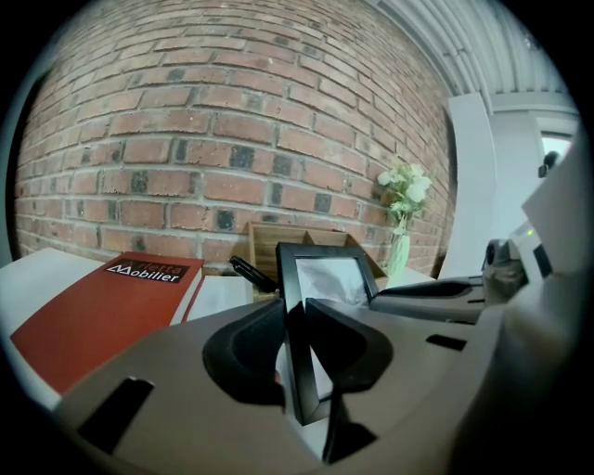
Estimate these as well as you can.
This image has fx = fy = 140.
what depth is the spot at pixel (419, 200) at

0.240 m

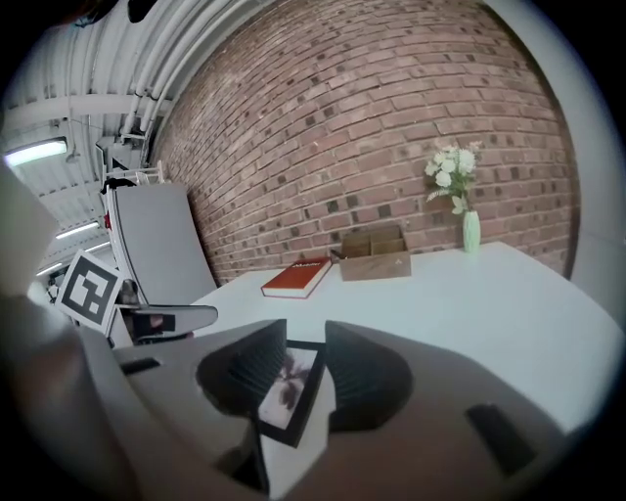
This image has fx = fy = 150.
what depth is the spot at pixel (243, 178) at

0.670 m

